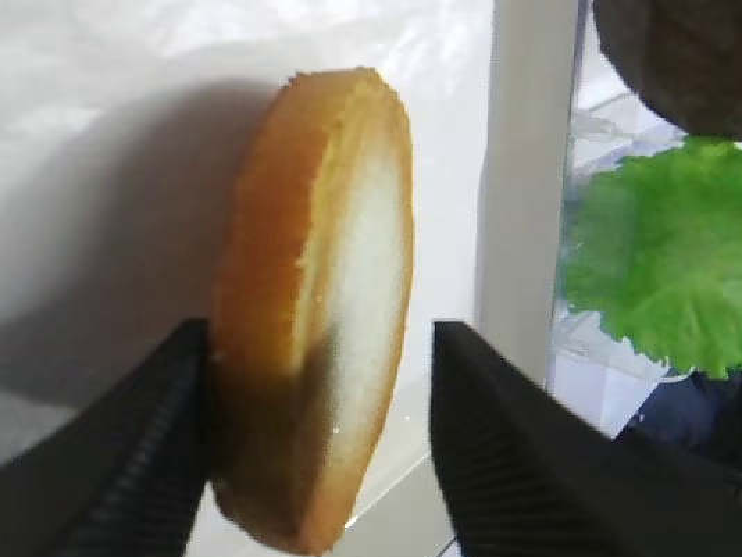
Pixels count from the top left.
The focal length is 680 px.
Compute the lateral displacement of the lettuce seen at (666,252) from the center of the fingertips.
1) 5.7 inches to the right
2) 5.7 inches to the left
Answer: 1)
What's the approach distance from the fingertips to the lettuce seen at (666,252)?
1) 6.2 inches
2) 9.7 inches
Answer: 1)
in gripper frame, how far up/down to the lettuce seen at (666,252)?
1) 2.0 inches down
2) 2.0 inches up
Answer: 1)
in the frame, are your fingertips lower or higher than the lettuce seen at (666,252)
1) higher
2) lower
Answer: 2)
